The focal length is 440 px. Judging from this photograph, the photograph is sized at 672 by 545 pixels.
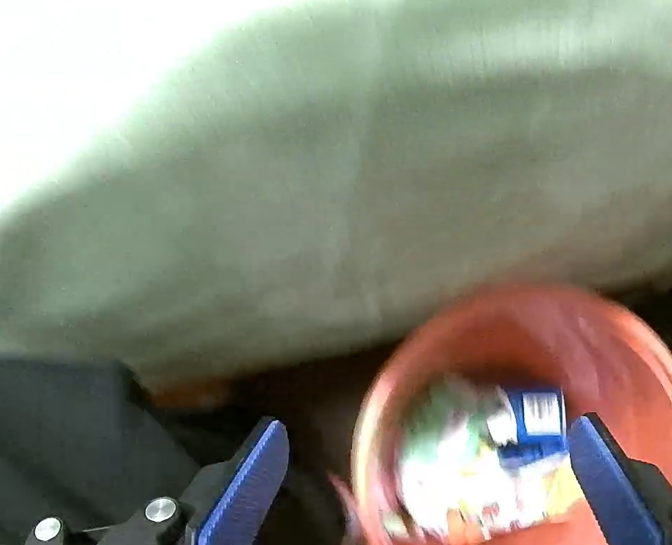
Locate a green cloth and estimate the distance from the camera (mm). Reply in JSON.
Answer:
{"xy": [428, 156], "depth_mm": 130}

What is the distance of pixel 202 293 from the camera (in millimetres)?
167

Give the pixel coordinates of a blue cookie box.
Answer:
[534,418]

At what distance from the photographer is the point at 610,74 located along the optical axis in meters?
0.11

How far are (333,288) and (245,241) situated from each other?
5.3 centimetres

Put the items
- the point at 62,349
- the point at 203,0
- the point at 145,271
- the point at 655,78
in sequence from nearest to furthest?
1. the point at 203,0
2. the point at 655,78
3. the point at 145,271
4. the point at 62,349

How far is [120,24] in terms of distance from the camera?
0.08 meters

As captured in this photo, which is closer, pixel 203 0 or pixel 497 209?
pixel 203 0

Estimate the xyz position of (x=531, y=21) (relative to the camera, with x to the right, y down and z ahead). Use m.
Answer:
(0.047, -0.068, 0.092)

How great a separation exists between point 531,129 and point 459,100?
3.0 cm

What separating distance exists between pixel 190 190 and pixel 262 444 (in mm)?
74

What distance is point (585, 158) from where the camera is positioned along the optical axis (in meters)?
0.14

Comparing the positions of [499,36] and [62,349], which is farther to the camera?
[62,349]

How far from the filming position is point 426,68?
103 mm

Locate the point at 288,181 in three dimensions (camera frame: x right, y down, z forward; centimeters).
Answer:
(-1.5, -2.7, 12.9)

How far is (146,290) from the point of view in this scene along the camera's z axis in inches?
6.15

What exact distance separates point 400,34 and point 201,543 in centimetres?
11.7

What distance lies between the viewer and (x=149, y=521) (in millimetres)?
70

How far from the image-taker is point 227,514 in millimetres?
77
